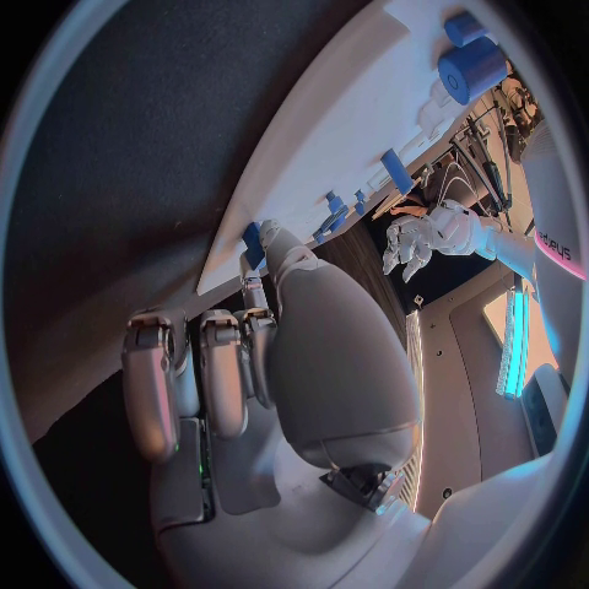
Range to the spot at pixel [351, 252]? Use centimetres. 156.5
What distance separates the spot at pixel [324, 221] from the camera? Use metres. 0.273
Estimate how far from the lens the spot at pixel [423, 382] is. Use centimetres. 149.2
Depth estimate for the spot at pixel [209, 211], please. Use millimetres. 90
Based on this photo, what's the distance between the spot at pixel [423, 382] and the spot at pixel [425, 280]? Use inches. 70.8
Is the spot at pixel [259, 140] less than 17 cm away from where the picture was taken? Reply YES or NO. YES
